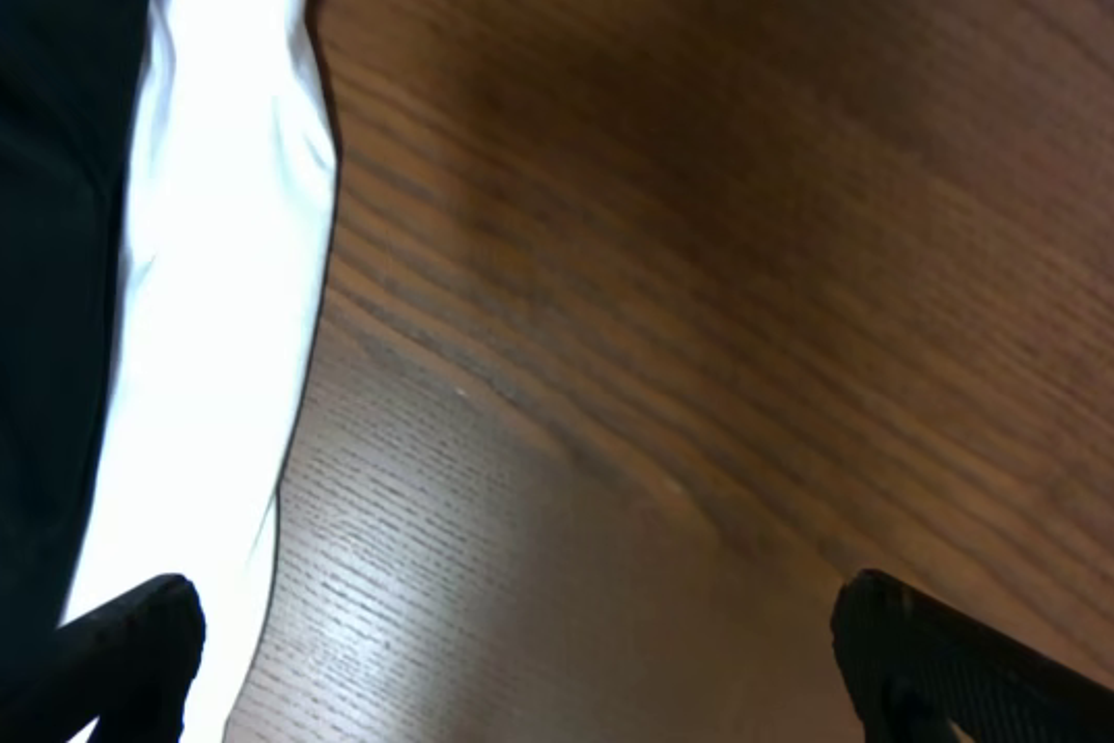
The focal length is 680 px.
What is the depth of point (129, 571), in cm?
22.5
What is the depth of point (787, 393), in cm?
22.8
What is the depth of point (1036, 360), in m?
0.228
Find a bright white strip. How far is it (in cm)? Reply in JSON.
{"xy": [216, 308], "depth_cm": 21.2}
